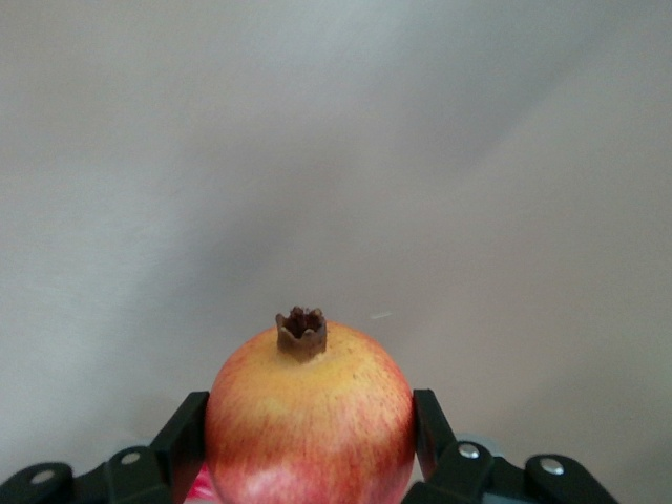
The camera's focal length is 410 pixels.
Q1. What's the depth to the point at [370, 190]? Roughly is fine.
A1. 35 centimeters

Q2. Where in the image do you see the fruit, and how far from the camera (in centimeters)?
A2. [307, 421], 12 centimeters

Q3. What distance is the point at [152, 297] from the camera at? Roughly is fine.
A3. 37 centimeters

